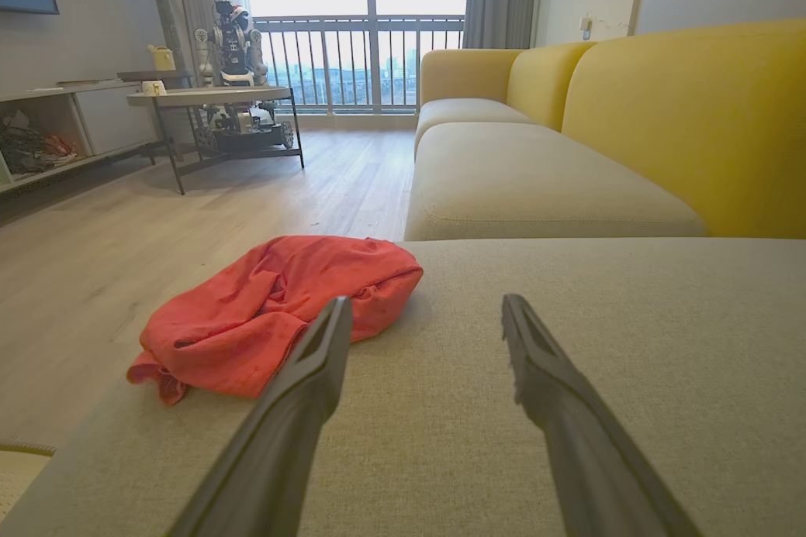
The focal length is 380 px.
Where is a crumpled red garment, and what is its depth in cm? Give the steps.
Position in the image: (278, 312)
Endpoints: (137, 383), (400, 247)
Apparent span = √((400 − 137)² + (383 − 247)²) = 296 px
Actual span ≈ 21.9 cm
Depth = focal length × actual span / apparent span = 380 × 21.9 / 296 = 28.1 cm
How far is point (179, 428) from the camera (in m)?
0.249
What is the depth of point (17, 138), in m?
1.747
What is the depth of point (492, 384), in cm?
26.9
